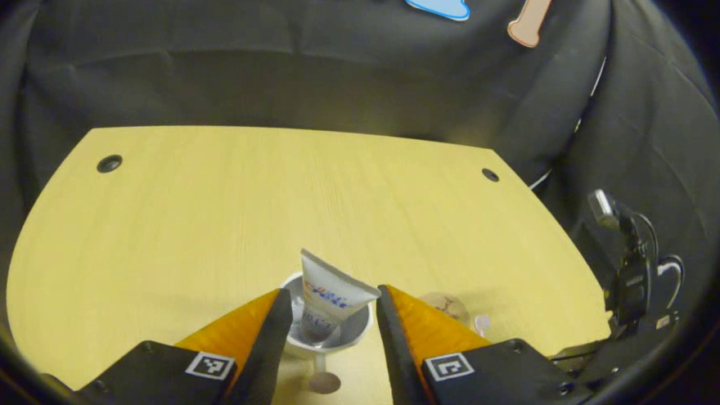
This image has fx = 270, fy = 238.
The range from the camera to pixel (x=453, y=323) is 10.3 cm.
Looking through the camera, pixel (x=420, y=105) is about 65.6 cm away.
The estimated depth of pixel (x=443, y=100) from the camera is 66.0 cm.
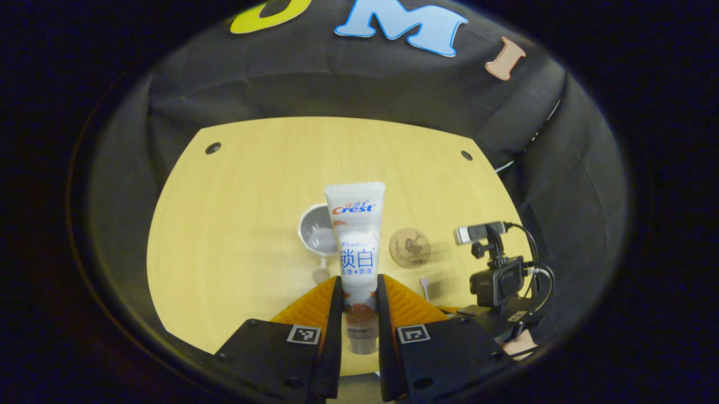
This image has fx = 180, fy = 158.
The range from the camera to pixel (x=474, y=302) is 29.5 cm.
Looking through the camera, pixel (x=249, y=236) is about 29.7 cm away.
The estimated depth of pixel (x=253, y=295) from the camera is 23.6 cm.
